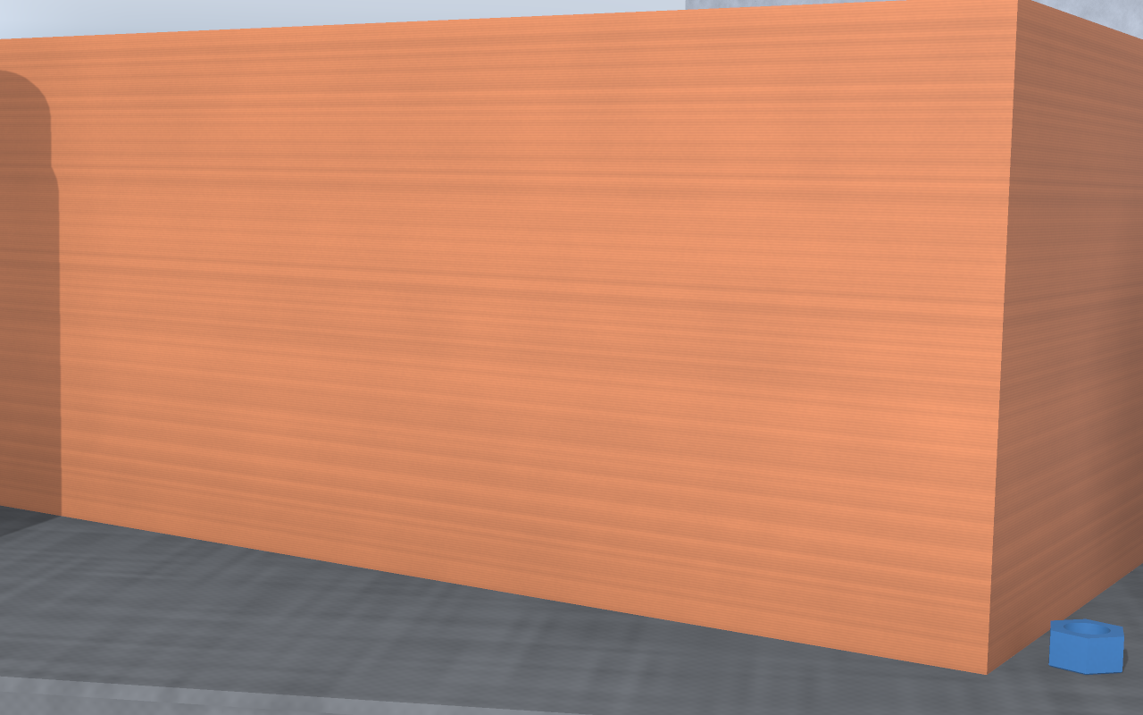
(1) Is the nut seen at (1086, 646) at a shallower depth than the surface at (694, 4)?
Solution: Yes
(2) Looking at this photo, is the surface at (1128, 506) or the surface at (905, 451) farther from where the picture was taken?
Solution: The surface at (1128, 506)
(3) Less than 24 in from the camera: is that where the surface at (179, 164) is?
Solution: Yes
